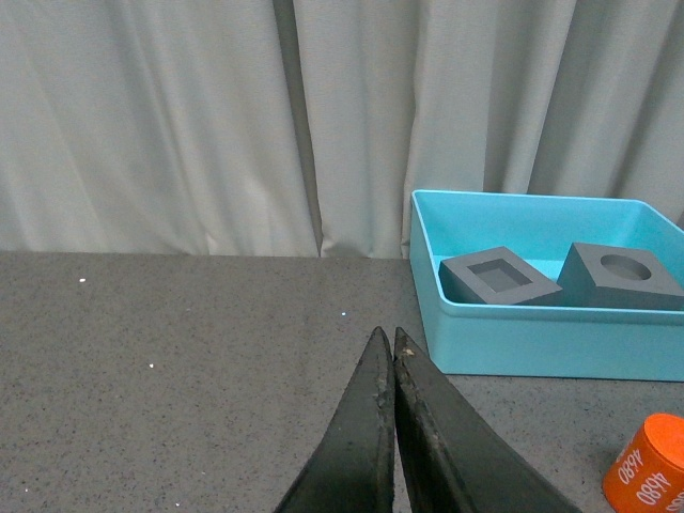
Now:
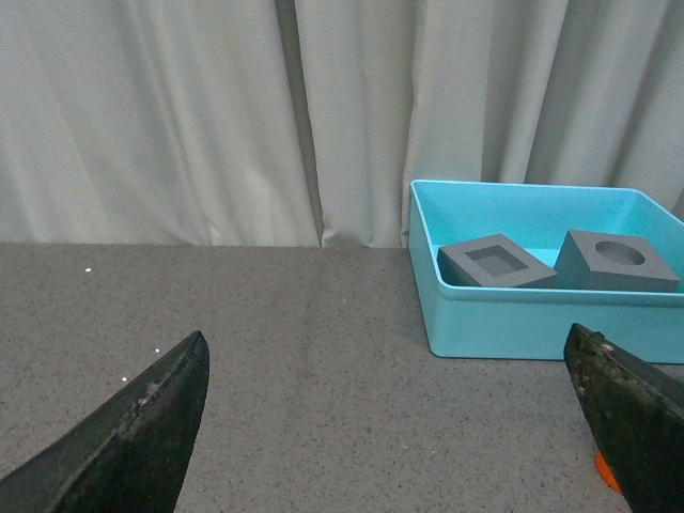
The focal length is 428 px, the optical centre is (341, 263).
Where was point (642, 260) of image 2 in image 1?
[649, 274]
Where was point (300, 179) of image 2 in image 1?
[299, 188]
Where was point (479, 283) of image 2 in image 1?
[482, 300]
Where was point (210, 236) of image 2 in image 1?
[207, 246]
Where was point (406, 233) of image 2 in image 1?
[407, 243]
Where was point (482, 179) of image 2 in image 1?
[484, 189]
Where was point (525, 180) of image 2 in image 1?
[528, 190]
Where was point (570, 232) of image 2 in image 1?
[574, 245]
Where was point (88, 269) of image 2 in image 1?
[82, 280]
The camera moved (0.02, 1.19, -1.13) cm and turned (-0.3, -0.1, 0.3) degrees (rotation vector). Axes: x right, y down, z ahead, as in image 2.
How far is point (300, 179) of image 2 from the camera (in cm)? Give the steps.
In image 1: (299, 188)
Lens distortion: small
Without the rotation = (299, 188) rotated by (0.3, 0.1, -0.3) degrees = (299, 186)
Parallax in y = 186 − 179 = 7 px, too small to triangulate
Estimated depth ≈ 56.5 cm
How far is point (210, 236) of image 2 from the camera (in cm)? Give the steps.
In image 1: (207, 246)
Lens distortion: small
Without the rotation = (207, 246) rotated by (0.3, 0.1, -0.3) degrees = (208, 244)
Parallax in y = 244 − 236 = 8 px, too small to triangulate
Estimated depth ≈ 62.1 cm
